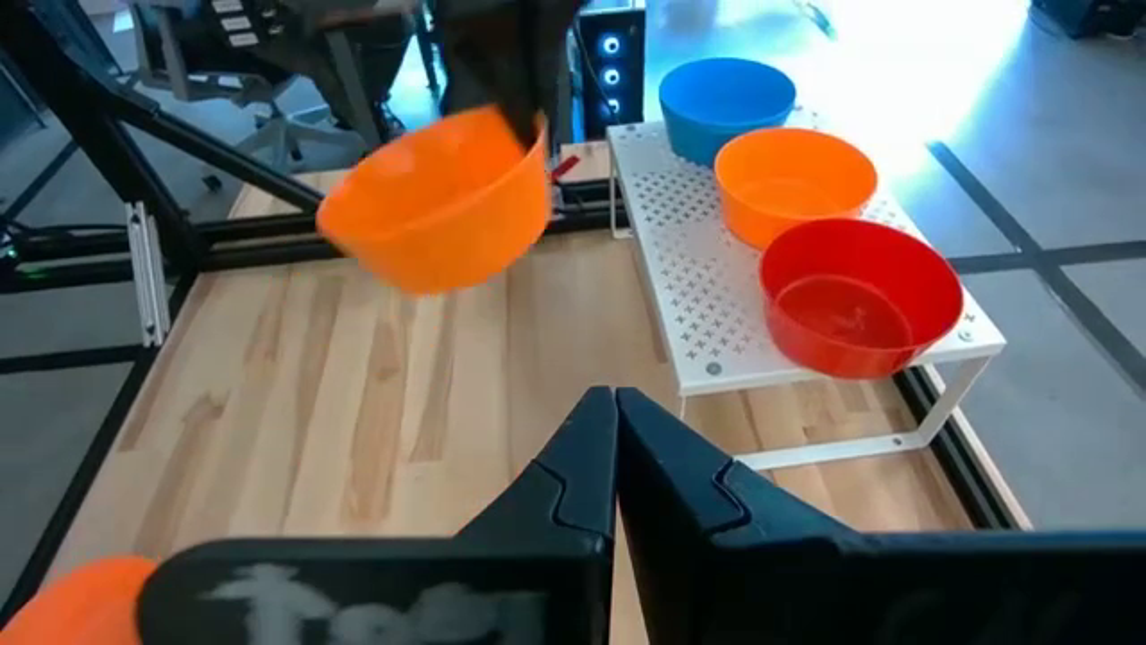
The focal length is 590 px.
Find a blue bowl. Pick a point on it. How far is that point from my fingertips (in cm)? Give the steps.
Where the fingertips would meet: at (626, 417), depth ≈ 10.9 cm
Blue bowl: at (727, 99), depth ≈ 56.0 cm
Forward = object depth - fingertip depth = 56.0 - 10.9 = 45.1 cm
Right of the fingertips ≈ 14.2 cm
Down from the fingertips ≈ -22.9 cm
Distance = √(forward² + right² + down²) = √(45.1² + 14.2² + (-22.9)²) = 52.5 cm
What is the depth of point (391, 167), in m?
0.30
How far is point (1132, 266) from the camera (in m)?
1.70
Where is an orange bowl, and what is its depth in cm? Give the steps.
Position in the image: (799, 180)
Edges: (719, 204), (860, 151)
Size in the image = √((860 - 719)² + (204 - 151)²) = 151 px
Physical size ≈ 11.7 cm
Depth = focal length × physical size / size in the image = 590 × 11.7 / 151 = 45.7 cm
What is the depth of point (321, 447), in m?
0.52
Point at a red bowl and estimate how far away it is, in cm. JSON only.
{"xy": [860, 294], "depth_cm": 40.8}
